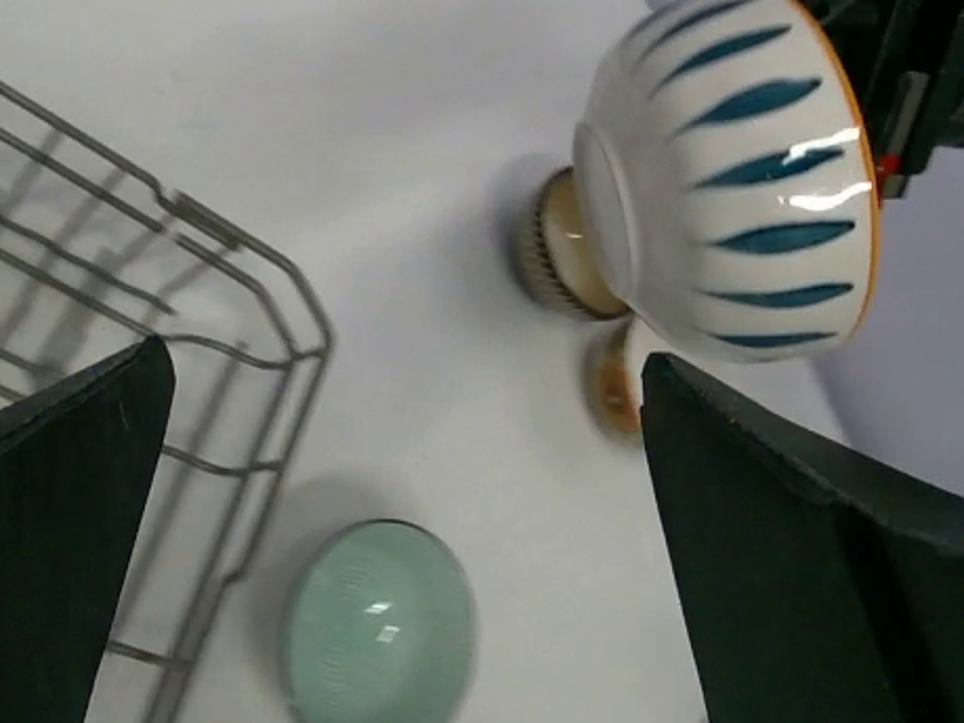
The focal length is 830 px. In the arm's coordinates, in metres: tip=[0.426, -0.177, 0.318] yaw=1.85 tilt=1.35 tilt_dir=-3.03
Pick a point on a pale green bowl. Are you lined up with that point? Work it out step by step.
Pale green bowl: pixel (381, 618)
Where the gripper would land if it went straight down: (37, 519)
Error right in the picture ≈ 0.179 m
Error up in the picture ≈ -0.038 m
Picture right, in the arm's axes = (cos(yaw), sin(yaw)) = (cos(1.85), sin(1.85)) = (-0.276, 0.961)
Picture up, in the arm's axes = (-sin(yaw), cos(yaw)) = (-0.961, -0.276)
Move = error right × picture right + error up × picture up = 0.179 × (-0.276, 0.961) + (-0.038) × (-0.961, -0.276) = (-0.013, 0.183) m
Target = tip + move = (0.426, -0.177) + (-0.013, 0.183) = (0.413, 0.006) m
Distance to move = √((-0.013)² + 0.183²) = 0.183 m
Lined up (within 0.02 m)? 0.183 ≥ 0.02, so no
